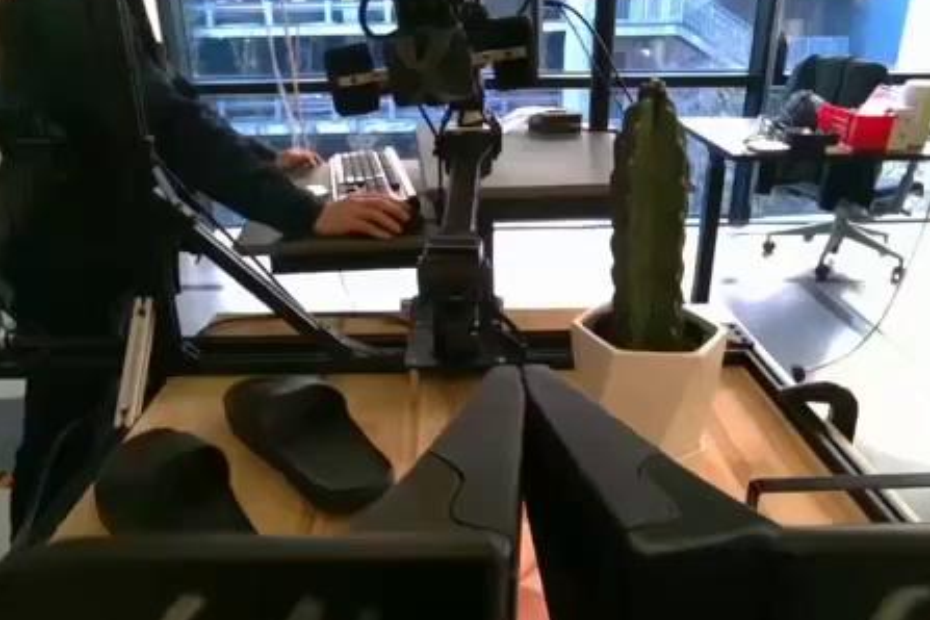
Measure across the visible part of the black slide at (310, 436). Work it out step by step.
True size ≈ 9.6 cm
Opposite edges: (278, 469), (344, 403)
Apparent size = √((344 - 278)² + (469 - 403)²) = 93 px
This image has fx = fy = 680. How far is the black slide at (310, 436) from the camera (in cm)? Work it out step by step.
Distance from the camera = focal length · true size / apparent size = 680 · 9.6 / 93 = 70.2 cm
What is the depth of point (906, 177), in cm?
351.8
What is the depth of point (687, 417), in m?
0.632
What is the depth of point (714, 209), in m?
2.789
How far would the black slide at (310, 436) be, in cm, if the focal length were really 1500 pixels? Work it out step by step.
Distance from the camera = focal length · true size / apparent size = 1500 · 9.6 / 93 = 154.8 cm
